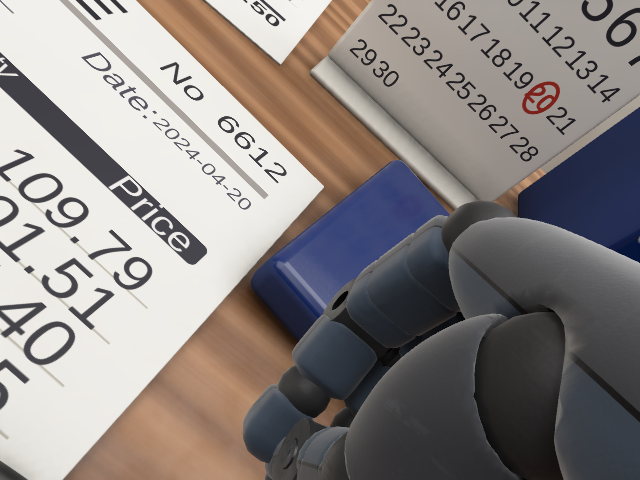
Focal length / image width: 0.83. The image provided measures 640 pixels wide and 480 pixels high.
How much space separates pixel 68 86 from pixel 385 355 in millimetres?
294

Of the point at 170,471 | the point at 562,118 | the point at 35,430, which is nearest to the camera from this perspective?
the point at 35,430

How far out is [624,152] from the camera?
0.60 m

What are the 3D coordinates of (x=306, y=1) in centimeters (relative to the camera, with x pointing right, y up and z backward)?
(-1.7, 29.8, -66.5)

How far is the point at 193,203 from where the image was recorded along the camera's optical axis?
1.151ft

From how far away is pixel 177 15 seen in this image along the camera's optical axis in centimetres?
47.0

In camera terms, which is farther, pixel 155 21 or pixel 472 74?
pixel 472 74

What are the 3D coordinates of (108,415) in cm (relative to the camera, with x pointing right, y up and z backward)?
(-9.7, -8.0, -24.3)

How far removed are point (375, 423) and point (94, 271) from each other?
23.4cm

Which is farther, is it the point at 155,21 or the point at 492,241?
the point at 155,21

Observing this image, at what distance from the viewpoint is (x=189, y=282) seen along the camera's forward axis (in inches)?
12.33

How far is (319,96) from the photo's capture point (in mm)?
552

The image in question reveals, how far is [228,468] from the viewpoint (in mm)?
268

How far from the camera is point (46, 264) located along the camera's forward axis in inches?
10.42

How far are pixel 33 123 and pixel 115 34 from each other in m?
0.13

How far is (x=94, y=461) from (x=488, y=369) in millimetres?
217

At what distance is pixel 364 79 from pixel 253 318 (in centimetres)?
36.3

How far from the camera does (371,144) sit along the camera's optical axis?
22.24 inches

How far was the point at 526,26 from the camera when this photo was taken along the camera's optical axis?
1.708ft

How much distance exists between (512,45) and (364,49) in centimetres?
15.2

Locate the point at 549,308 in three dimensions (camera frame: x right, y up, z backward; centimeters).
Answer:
(3.3, -1.0, -7.6)

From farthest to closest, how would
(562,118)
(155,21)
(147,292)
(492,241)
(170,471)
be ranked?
(562,118)
(155,21)
(147,292)
(170,471)
(492,241)
